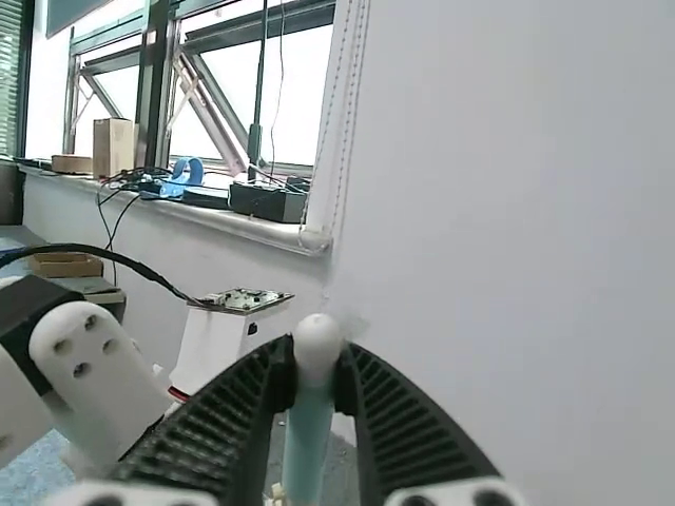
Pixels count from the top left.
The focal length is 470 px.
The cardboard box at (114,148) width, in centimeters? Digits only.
10

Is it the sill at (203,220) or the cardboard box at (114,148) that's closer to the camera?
sill

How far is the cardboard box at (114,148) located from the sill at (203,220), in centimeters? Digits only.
51

